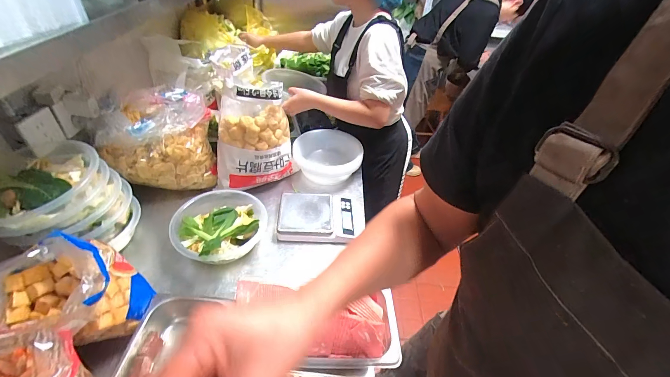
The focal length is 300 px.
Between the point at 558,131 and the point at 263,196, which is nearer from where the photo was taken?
the point at 558,131

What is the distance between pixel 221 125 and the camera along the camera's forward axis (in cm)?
84.4

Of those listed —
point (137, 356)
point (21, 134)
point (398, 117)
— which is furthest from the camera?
point (398, 117)

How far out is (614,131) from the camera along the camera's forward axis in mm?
166

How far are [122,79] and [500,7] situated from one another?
6.591 feet

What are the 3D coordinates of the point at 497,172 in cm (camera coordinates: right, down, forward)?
(13.0, -1.3, 24.1)

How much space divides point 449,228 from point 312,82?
0.98 meters

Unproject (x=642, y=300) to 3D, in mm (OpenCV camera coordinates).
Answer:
(159, 58, 156)

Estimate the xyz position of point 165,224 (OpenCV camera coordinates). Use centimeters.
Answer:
(-47.0, 10.0, 83.7)

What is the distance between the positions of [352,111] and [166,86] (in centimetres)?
67.6

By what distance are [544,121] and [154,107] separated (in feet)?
3.32

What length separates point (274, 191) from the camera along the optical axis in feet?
3.08

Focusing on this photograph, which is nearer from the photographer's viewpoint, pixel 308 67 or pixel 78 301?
pixel 78 301

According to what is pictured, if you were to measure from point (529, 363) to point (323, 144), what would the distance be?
0.93 m

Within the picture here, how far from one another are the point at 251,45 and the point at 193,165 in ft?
2.36

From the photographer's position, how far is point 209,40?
123.1 cm

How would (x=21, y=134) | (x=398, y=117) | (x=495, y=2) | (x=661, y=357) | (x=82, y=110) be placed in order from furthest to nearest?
(x=495, y=2)
(x=398, y=117)
(x=82, y=110)
(x=21, y=134)
(x=661, y=357)

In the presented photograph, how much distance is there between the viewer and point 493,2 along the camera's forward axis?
1.79 m

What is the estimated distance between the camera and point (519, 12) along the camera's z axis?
6.376ft

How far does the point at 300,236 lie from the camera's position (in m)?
0.80

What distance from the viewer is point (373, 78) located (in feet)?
2.88

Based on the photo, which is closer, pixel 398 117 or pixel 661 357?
pixel 661 357

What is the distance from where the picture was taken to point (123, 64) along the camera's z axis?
91.4 centimetres
